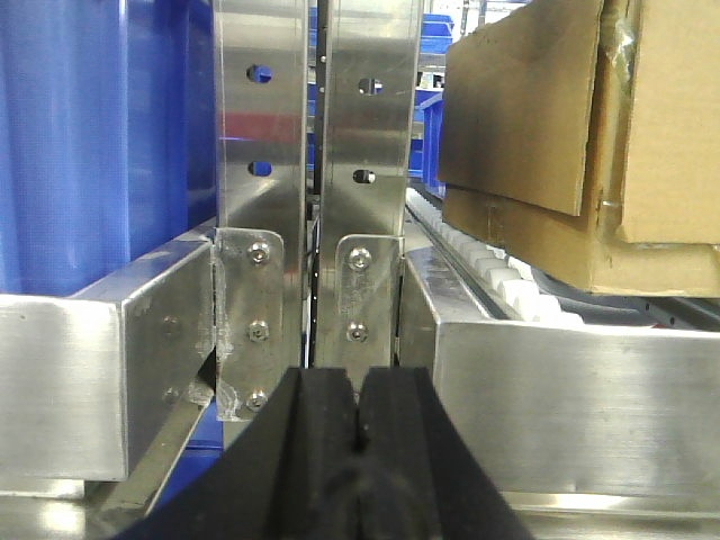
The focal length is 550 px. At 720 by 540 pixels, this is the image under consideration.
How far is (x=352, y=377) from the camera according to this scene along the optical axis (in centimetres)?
32.5

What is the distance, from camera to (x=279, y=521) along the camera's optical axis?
0.069 m

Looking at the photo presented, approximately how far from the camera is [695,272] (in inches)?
9.82

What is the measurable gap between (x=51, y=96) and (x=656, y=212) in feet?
0.867

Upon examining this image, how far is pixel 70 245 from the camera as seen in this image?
0.751 ft

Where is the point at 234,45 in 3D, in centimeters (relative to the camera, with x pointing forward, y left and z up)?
(27.0, 5.4, 9.7)

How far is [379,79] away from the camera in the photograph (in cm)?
28.3

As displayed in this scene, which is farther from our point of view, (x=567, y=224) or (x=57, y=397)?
(x=567, y=224)

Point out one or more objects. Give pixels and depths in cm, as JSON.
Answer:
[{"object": "paired steel uprights", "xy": [321, 168], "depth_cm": 29.6}]

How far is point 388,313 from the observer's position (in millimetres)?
321

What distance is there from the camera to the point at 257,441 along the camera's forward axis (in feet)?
0.268

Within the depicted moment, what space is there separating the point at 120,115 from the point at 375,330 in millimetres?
176

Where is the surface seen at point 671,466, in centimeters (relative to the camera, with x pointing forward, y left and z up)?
(20.2, -11.7, -8.0)

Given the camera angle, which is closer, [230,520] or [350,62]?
[230,520]

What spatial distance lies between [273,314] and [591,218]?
17.6 cm

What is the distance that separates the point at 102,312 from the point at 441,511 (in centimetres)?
15.4

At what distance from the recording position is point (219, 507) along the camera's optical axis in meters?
0.066

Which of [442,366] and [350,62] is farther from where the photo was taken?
[350,62]
